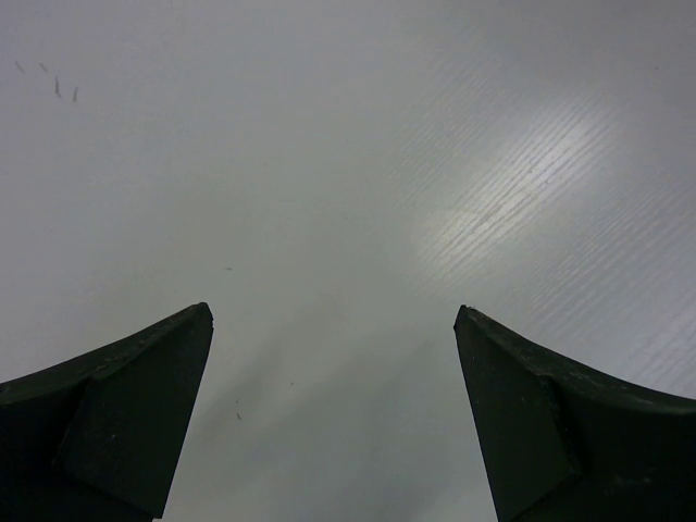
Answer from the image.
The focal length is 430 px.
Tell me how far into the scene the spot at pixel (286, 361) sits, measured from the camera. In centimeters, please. Around 26 centimeters.
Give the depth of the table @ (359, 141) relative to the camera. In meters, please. Around 0.27 meters.
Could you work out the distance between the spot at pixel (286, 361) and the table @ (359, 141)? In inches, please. Around 6 inches.
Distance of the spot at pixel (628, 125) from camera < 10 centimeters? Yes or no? No.
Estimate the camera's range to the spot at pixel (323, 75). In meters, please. Around 0.28 meters.
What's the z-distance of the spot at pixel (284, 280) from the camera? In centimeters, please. Around 27 centimeters.
